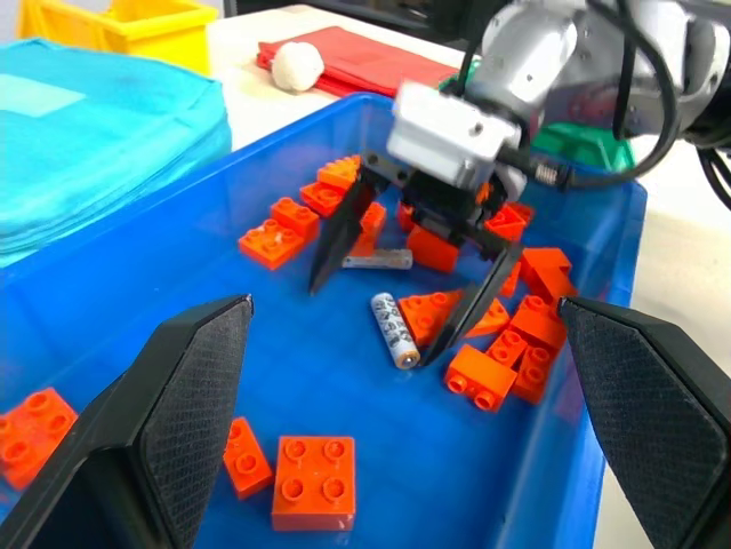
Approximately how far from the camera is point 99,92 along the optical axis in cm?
30.7

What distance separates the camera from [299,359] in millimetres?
235

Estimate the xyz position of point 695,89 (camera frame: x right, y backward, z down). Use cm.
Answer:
(17.6, -23.6, -10.1)

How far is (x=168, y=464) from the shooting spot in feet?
0.20

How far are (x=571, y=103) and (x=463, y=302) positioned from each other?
0.438 feet

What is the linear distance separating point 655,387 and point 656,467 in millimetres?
12

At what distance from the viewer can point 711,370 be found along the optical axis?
6.5 cm

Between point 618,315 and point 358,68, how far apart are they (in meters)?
0.55

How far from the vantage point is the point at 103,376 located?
213mm

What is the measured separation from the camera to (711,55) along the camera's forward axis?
23.1 cm

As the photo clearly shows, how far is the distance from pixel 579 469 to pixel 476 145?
123 mm

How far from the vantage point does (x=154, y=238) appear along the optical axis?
23.4cm

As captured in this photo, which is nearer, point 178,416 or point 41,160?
point 178,416

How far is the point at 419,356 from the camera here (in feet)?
0.77

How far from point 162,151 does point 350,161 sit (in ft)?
0.47

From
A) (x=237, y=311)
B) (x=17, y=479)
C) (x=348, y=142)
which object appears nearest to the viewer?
(x=237, y=311)

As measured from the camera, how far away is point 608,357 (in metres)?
0.08

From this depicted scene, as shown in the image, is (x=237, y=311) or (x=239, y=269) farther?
(x=239, y=269)

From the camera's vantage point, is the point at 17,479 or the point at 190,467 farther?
the point at 17,479

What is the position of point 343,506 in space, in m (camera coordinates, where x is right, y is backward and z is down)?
(-0.008, -0.166, 0.085)

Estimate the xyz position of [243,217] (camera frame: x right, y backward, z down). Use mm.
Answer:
(-78, -290, -39)

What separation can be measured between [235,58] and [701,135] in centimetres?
54.9

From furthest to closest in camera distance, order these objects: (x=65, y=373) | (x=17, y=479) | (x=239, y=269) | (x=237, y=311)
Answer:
(x=239, y=269), (x=65, y=373), (x=17, y=479), (x=237, y=311)
